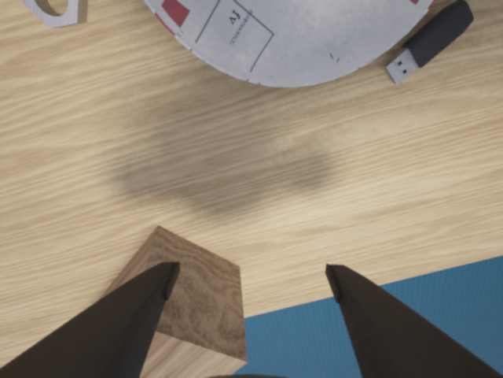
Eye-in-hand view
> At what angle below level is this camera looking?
~58°
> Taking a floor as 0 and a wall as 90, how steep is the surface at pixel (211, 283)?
~90°
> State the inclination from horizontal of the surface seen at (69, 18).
~0°
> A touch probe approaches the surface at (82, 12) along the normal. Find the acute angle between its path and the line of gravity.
~90°
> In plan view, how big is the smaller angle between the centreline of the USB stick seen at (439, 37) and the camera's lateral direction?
~44°
